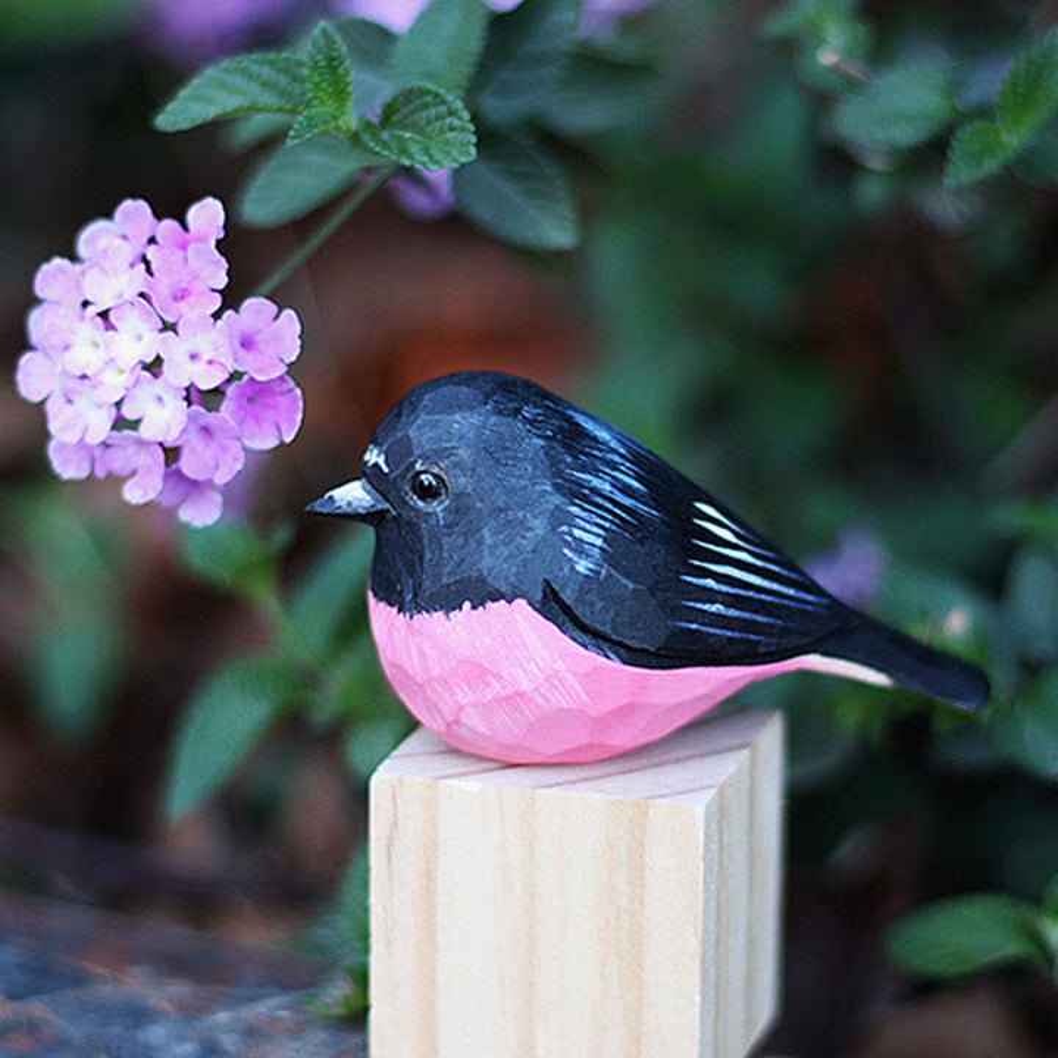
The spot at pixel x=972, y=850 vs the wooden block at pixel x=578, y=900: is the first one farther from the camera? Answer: Yes.
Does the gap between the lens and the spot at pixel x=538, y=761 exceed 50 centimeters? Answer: No.
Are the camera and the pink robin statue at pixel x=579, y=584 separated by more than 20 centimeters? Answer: Yes.
